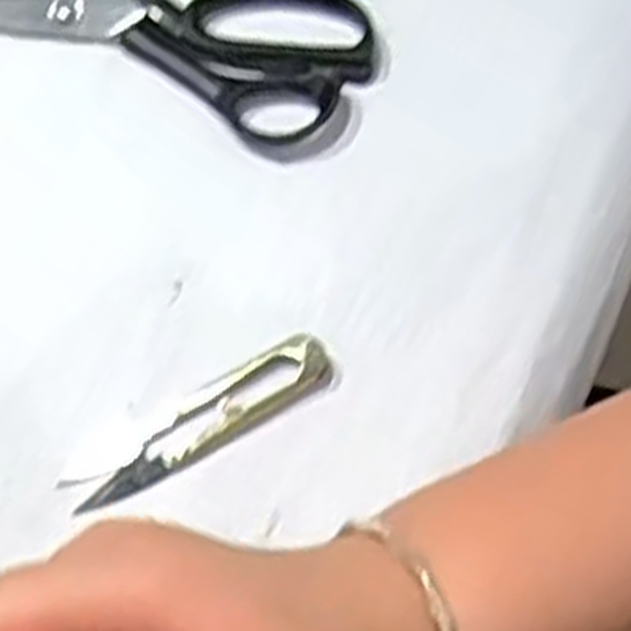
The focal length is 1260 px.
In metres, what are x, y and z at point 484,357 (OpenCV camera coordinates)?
(0.062, 0.016, 0.467)

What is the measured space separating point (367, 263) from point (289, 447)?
0.258ft

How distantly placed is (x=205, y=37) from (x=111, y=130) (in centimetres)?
5.5

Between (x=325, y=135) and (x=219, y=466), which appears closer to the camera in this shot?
(x=219, y=466)

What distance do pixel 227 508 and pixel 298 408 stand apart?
4.4 cm

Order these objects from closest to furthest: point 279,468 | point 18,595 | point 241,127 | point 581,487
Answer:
point 18,595, point 581,487, point 279,468, point 241,127

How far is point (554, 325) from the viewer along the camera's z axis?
0.472 m

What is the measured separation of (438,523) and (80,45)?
258 mm

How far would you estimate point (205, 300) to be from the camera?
18.36 inches

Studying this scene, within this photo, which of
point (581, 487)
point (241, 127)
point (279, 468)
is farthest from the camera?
point (241, 127)

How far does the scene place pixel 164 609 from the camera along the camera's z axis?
0.955 feet

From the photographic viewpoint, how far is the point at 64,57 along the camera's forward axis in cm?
50.1

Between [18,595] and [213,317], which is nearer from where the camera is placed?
[18,595]

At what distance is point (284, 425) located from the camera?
0.446 meters

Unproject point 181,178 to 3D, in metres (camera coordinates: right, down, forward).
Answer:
(-0.051, -0.052, 0.479)

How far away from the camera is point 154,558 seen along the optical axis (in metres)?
0.299

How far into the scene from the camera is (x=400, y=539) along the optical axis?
0.350 metres

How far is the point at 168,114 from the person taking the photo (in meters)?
0.489

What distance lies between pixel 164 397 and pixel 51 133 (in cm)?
11.5

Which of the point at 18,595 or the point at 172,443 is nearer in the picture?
the point at 18,595

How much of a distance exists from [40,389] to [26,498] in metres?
0.040

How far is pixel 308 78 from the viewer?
1.623 feet

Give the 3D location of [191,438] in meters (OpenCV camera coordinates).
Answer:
(-0.044, 0.044, 0.446)
